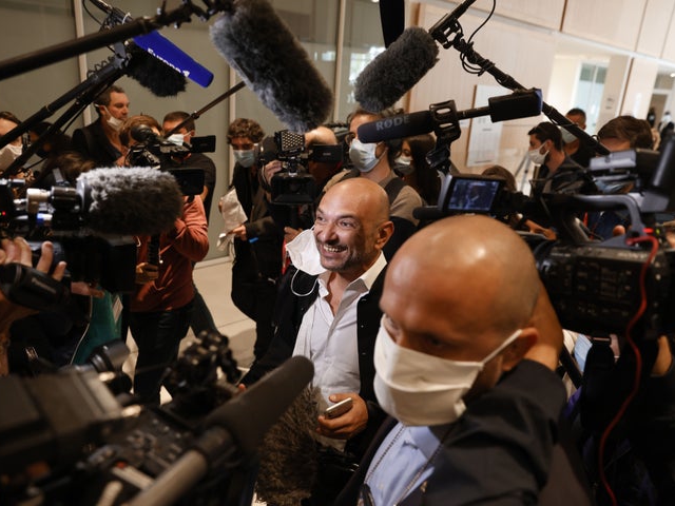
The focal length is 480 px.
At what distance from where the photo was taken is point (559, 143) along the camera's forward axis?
136 inches

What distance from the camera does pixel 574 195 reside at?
824 mm

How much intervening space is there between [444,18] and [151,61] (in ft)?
2.89

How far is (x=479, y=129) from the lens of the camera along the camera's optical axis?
602 cm

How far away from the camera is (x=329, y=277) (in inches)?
63.1

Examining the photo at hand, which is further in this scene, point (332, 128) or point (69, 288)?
point (332, 128)

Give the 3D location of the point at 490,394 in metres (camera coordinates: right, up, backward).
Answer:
(0.23, -0.21, -0.70)

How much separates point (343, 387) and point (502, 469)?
84 cm

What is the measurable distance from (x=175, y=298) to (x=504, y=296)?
1787 millimetres

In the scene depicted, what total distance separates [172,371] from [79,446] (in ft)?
0.75

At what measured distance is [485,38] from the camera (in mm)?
5630

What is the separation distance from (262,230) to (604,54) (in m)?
8.68

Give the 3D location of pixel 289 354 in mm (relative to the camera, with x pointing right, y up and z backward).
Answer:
(-160, -340, -1599)

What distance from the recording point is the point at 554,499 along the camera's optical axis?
706 mm

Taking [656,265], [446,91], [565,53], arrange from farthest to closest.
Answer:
[565,53], [446,91], [656,265]

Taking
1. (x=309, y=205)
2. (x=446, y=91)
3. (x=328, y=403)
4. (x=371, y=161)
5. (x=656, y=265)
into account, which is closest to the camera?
(x=656, y=265)

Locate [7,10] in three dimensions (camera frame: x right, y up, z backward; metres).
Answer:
(-2.23, 1.65, -3.30)

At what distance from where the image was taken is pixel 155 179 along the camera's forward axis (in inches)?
38.6

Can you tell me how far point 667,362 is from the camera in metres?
0.80

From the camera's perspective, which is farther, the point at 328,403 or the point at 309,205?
the point at 309,205

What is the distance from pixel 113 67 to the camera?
107 cm

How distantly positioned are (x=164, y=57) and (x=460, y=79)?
5.13m

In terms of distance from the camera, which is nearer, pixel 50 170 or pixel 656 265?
pixel 656 265
